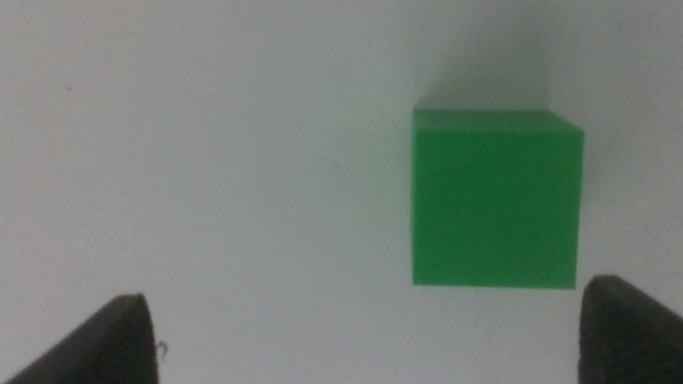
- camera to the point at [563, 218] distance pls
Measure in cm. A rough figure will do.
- 20 centimetres or so.
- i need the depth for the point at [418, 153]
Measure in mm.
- It's about 204 millimetres away.
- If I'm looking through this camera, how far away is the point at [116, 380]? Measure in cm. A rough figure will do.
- Somewhere near 10 centimetres.
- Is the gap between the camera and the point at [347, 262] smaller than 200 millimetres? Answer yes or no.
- no
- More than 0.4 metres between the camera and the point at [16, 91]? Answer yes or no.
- no
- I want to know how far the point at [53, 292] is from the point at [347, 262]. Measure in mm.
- Estimated: 114 millimetres.
